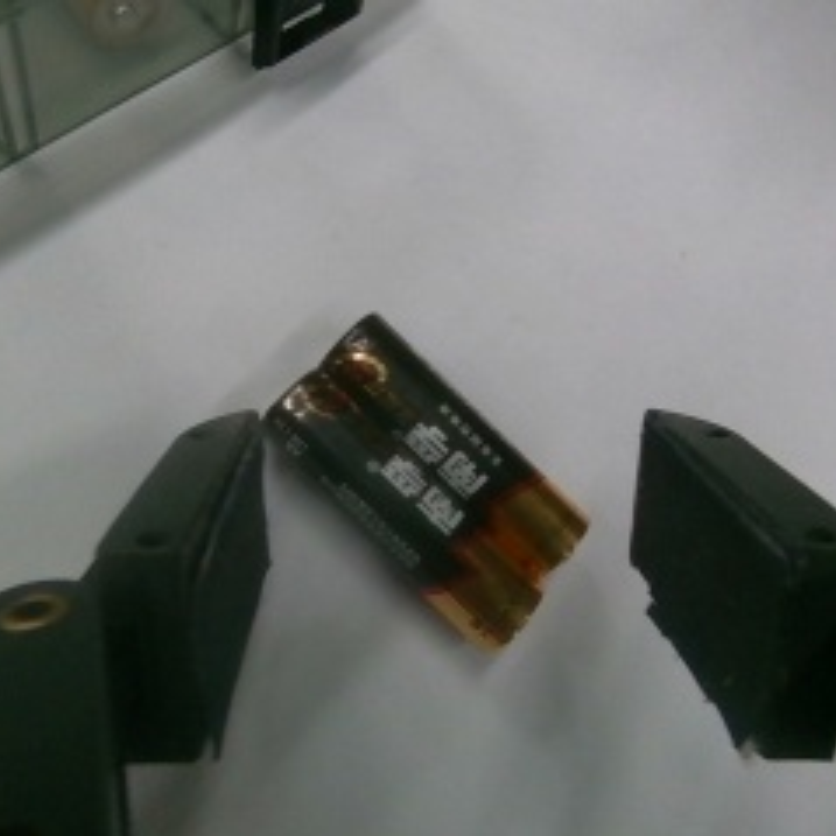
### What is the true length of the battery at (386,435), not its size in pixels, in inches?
It comes to about 2 inches.

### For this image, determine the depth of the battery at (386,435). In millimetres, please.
Around 116 millimetres.

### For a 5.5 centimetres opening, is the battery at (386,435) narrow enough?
yes

